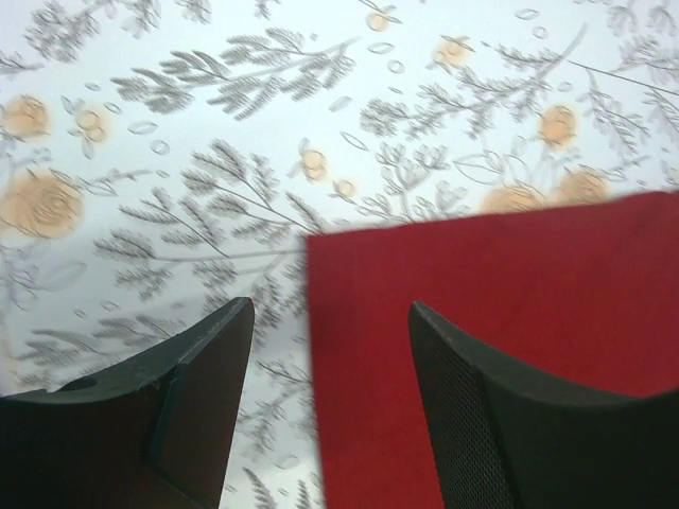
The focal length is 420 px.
TCP lateral offset to the cloth near [569, 288]: 12.4 centimetres to the right
the cloth near [569, 288] offset from the jaw tips along pointing direction: 4.3 centimetres
